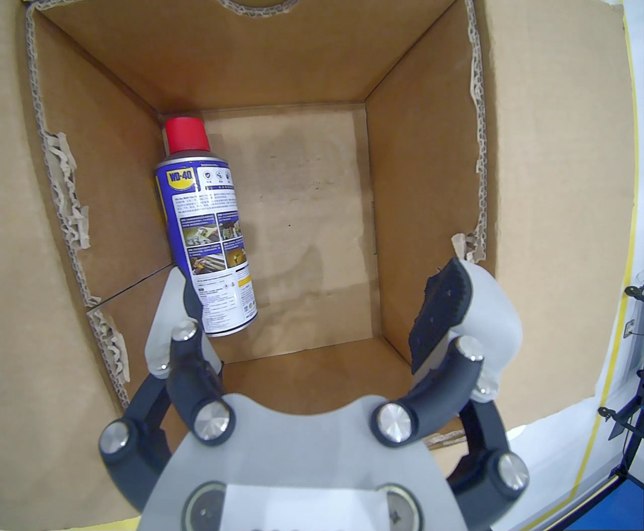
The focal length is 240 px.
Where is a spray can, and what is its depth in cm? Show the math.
Position in the image: (210, 236)
Edges: (180, 117), (228, 335)
Span in pixels = sqrt((228 - 180)^2 + (335 - 117)^2) = 223 px
Actual span: about 19.3 cm
Depth = focal length * actual span / span in pixels = 240 * 19.3 / 223 = 20.8 cm
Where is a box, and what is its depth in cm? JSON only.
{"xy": [427, 126], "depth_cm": 17.2}
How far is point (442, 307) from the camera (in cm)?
8.7
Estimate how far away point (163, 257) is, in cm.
20.3
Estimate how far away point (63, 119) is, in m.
0.11
